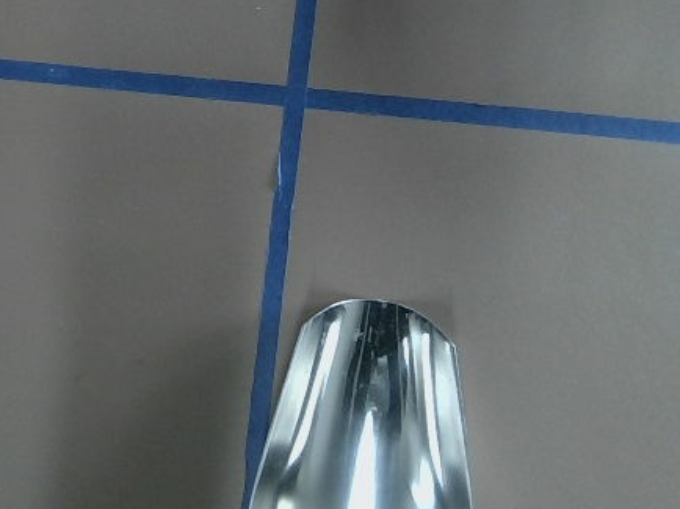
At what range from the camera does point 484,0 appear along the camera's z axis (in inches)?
13.68

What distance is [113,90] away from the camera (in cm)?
34.9

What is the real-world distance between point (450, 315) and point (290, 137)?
0.116 m

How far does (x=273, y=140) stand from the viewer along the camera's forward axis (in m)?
0.351

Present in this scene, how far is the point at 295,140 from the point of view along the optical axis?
0.351m

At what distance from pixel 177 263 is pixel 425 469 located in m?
0.150

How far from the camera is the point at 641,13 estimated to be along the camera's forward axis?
0.348 m

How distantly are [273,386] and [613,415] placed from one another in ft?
0.530

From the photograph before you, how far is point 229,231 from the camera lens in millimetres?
353

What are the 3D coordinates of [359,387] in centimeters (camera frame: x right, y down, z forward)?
(0.9, 6.2, 34.1)

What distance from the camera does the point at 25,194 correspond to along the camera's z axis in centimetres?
35.1

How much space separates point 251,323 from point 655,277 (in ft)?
0.632

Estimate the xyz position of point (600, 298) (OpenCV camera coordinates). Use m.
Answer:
(0.123, 0.020, 0.355)

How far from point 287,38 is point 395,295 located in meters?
0.136

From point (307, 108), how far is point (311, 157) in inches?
0.94

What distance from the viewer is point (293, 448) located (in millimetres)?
339

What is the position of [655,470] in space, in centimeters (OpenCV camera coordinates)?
(14.8, 10.1, 36.0)

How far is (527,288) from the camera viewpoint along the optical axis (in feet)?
1.165
